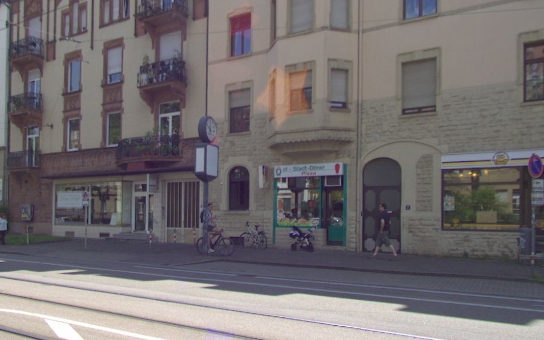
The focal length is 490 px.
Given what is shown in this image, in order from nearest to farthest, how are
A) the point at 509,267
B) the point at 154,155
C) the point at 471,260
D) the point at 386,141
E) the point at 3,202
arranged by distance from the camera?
the point at 509,267 < the point at 471,260 < the point at 386,141 < the point at 154,155 < the point at 3,202

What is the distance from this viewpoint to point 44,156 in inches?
1140

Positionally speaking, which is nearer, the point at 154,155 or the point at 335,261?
the point at 335,261

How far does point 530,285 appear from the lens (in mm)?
13236

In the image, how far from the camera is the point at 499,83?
59.6ft

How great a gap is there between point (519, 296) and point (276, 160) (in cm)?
1149

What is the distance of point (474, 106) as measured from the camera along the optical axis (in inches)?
727

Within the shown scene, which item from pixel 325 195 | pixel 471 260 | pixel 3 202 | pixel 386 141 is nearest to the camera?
pixel 471 260

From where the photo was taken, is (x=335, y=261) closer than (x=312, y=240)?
Yes

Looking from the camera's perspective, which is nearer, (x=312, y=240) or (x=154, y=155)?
(x=312, y=240)

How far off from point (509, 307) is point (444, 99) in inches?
411

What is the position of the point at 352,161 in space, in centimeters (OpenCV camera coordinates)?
(309, -31, 2003)

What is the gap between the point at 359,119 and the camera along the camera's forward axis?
20.1 meters

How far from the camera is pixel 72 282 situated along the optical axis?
10.5 m

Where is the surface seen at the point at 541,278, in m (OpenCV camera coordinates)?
(6.76, 2.73, 13.59)

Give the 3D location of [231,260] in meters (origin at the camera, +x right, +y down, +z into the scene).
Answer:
(-1.45, 3.12, 17.30)

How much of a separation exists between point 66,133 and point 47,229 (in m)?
5.86

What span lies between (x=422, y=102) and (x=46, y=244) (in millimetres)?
17908

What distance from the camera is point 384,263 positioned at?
54.8 ft

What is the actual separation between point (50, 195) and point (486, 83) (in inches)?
929

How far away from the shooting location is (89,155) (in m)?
27.2

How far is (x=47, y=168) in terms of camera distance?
28931 millimetres

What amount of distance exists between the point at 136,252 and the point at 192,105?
311 inches
